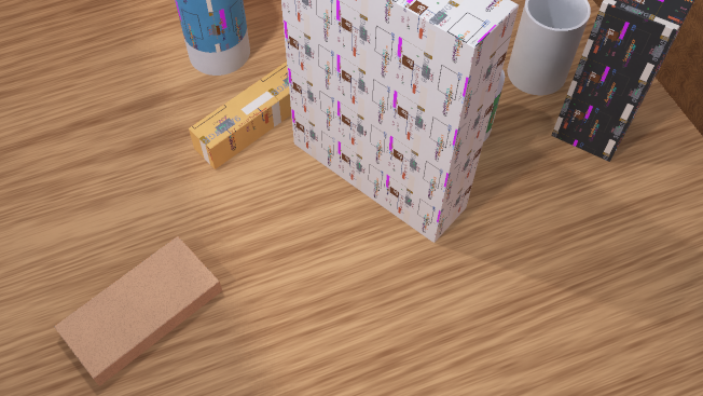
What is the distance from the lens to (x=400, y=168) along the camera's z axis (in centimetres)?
75.1

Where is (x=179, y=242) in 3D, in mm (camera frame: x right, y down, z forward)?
(-175, 45, 780)

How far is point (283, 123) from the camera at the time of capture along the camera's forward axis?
89.1 cm

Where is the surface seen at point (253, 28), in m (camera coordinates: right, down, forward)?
(-0.123, -0.213, 0.970)

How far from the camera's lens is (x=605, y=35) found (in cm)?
73.9

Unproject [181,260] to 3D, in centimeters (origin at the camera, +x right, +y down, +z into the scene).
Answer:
(-17.1, 6.3, 76.8)

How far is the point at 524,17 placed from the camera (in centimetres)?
84.9

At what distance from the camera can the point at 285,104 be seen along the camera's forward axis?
34.31 inches

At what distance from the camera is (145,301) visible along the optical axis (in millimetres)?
744

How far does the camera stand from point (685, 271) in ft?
2.61

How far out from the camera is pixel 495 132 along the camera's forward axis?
0.89m

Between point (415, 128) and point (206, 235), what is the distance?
0.26 m

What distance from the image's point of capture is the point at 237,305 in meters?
0.77

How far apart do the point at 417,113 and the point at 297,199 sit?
21.7 cm

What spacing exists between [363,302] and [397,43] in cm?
27.4
